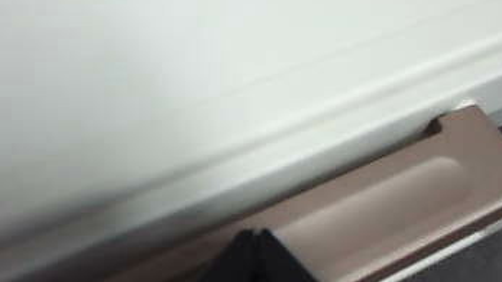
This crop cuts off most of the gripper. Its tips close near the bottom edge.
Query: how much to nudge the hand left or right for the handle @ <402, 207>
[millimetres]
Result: 30 mm to the right.
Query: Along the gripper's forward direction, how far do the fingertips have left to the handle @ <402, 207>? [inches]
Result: 0.7 in.
